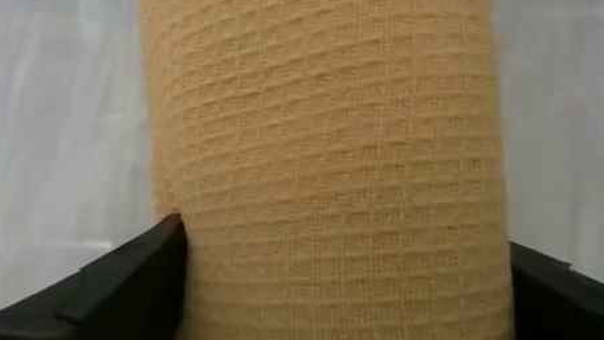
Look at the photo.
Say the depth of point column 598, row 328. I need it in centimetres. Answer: 6.2
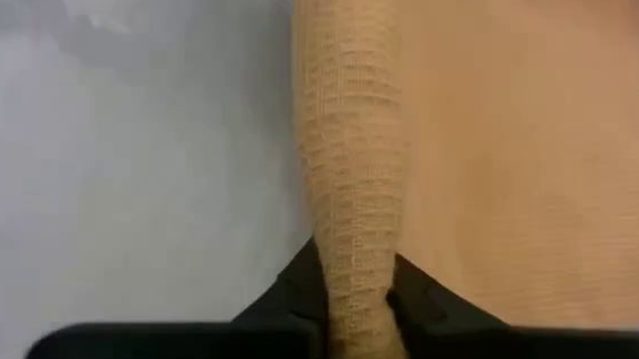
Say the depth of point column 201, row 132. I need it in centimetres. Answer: 17.5
